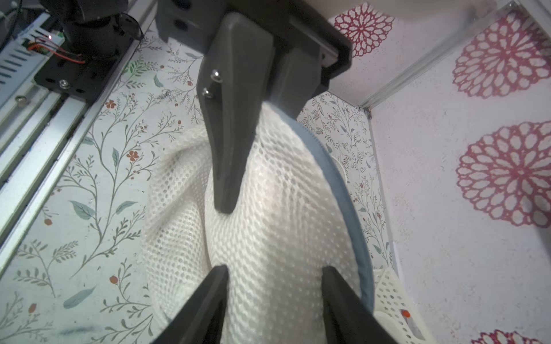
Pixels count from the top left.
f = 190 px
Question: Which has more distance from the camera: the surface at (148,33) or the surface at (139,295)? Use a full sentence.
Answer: Looking at the surface at (139,295) and the surface at (148,33), the one further back is the surface at (148,33).

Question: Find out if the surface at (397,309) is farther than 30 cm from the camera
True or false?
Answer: True

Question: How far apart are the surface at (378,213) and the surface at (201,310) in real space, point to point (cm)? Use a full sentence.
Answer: Measured in 3D, the distance from the surface at (378,213) to the surface at (201,310) is 60.9 cm.

